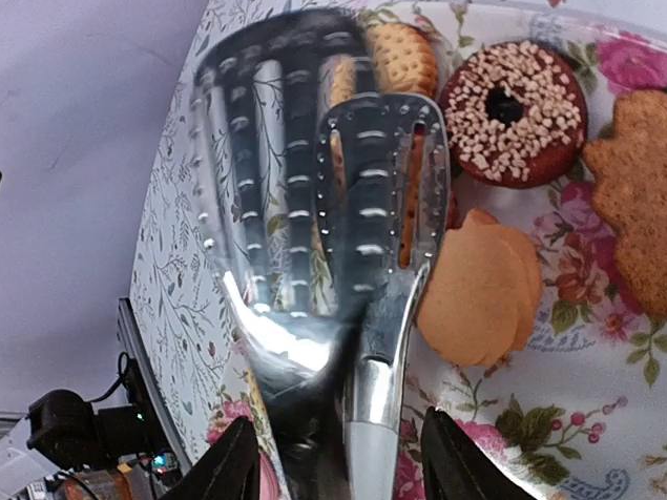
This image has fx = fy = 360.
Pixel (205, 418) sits 25.7 cm from the camera.
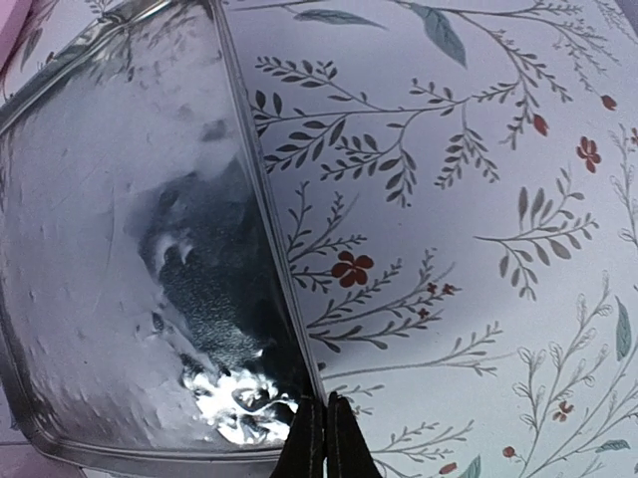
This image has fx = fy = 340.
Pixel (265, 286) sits 12.2 cm from the camera.
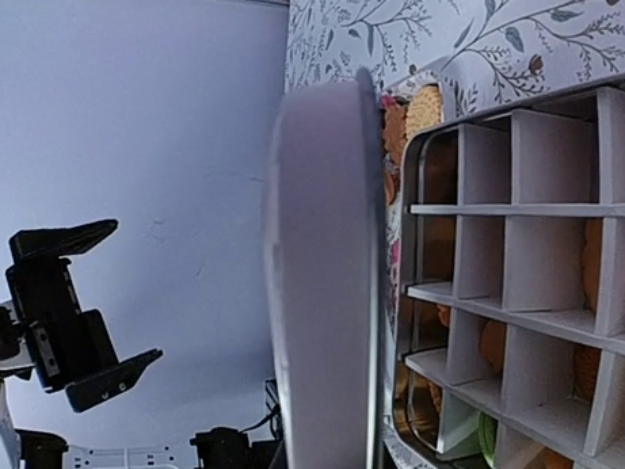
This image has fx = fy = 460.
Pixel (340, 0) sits 51.2 cm from the camera.
